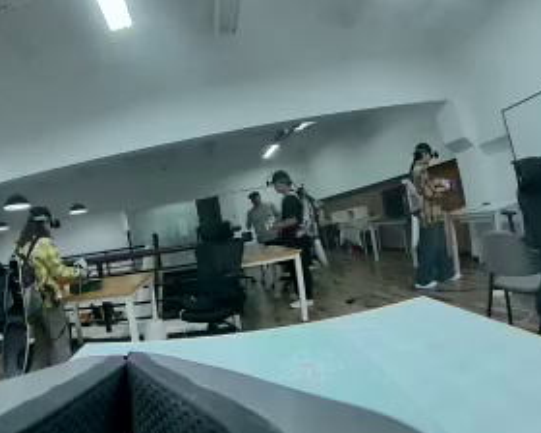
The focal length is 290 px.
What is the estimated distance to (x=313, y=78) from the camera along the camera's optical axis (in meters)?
3.51

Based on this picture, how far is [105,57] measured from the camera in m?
2.88

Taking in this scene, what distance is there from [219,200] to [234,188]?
34.4 centimetres

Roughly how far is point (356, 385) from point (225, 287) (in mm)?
1997

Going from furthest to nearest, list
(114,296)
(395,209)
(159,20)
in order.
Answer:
(395,209)
(159,20)
(114,296)

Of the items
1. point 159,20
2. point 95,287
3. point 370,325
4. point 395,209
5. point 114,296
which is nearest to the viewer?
point 370,325

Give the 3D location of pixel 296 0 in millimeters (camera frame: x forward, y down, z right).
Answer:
(3161, -2458, 503)

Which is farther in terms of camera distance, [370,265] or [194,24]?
[370,265]

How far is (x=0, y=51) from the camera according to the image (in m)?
2.09

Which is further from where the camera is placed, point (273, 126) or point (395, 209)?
point (395, 209)

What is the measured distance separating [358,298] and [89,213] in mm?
4104

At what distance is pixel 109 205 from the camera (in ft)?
13.87

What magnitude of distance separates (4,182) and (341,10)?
4.82 meters

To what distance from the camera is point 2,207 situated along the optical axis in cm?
344.9

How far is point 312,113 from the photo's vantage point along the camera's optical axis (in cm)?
346.7

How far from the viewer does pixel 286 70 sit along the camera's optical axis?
3.44m

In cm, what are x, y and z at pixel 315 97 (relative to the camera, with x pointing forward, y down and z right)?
(349.4, -135.6, 58.7)

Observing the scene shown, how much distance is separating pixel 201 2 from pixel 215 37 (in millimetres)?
465

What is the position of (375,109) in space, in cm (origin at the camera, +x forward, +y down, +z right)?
(370.9, -125.9, 134.0)

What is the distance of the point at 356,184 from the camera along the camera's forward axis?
6.23 metres

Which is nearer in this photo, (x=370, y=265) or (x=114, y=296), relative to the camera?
(x=114, y=296)

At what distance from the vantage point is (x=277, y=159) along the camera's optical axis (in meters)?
6.14

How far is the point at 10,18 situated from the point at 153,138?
2111 millimetres
